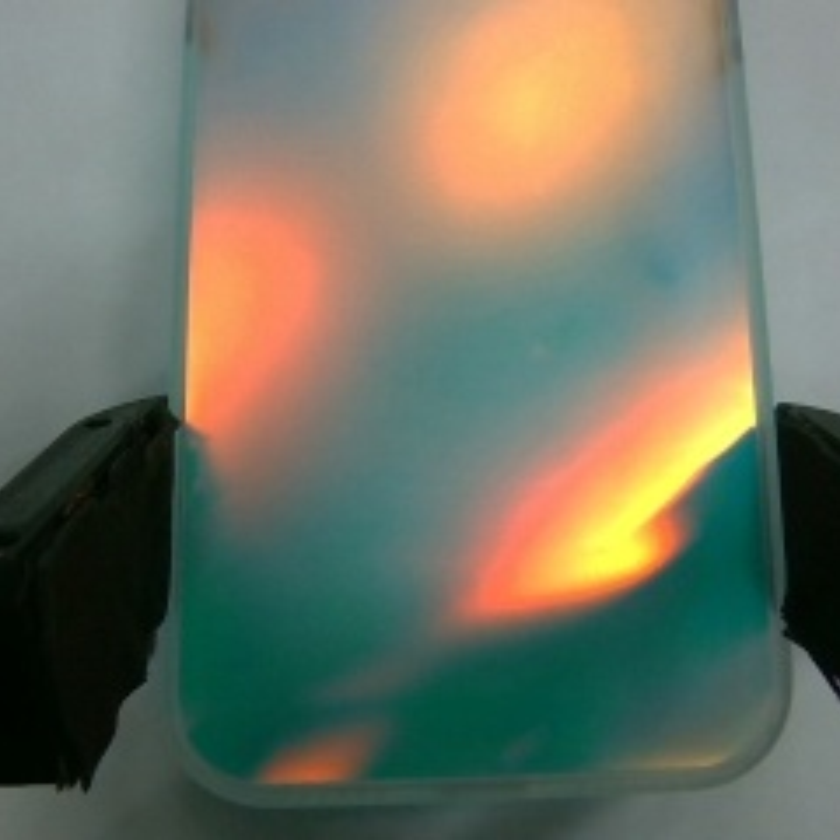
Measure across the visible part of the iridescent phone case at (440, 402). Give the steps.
True size ≈ 6.6 cm
Endpoints: (183, 402), (768, 402)
Size in the image = 768 − 183 = 585 px
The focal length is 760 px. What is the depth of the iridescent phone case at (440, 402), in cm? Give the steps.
Distance from the camera = focal length × true size ÷ size in the image = 760 × 6.6 ÷ 585 = 8.6 cm
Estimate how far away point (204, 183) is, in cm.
8.8
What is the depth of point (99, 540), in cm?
7.1
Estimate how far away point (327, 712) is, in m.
0.081
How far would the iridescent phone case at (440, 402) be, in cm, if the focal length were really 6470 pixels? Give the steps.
Distance from the camera = focal length × true size ÷ size in the image = 6470 × 6.6 ÷ 585 = 73.0 cm
